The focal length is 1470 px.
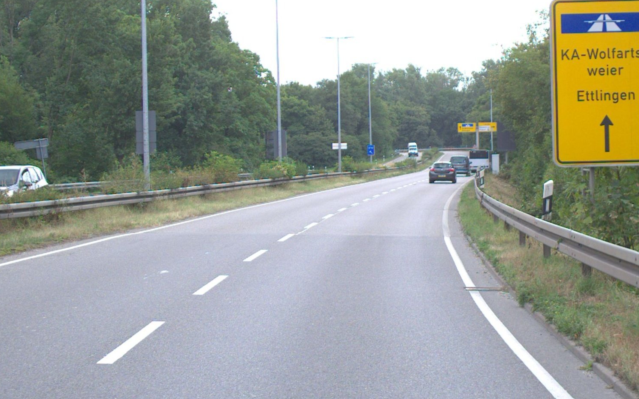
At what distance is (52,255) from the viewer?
2434 centimetres

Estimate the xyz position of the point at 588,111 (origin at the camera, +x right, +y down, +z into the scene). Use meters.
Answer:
(3.61, -1.18, 19.77)

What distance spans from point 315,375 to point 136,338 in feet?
8.46

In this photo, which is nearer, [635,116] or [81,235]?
[635,116]

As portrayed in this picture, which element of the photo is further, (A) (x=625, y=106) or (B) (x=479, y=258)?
(B) (x=479, y=258)

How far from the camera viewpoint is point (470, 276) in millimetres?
20986

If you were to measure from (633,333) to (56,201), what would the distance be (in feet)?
70.9

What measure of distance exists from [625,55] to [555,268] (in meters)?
3.00

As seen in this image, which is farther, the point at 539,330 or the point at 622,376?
the point at 539,330

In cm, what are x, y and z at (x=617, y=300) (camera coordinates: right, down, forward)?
(311, 104, 1534)

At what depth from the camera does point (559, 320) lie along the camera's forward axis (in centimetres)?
1401

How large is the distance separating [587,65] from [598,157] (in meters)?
1.24

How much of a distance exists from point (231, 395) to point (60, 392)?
1162mm

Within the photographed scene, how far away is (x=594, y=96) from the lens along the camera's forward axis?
64.8 ft

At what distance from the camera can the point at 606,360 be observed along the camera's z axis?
11367 mm

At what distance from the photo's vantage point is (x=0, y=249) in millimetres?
23779

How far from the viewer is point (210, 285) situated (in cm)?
1892

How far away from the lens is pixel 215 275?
20.6 metres

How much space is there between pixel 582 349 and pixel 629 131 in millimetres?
7788

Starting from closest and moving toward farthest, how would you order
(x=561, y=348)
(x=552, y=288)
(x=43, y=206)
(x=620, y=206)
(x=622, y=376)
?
(x=622, y=376)
(x=561, y=348)
(x=552, y=288)
(x=43, y=206)
(x=620, y=206)

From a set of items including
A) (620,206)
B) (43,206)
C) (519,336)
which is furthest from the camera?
(620,206)

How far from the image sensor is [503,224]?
32.2 meters

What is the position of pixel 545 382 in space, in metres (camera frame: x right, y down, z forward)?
(1.66, 1.34, 10.86)
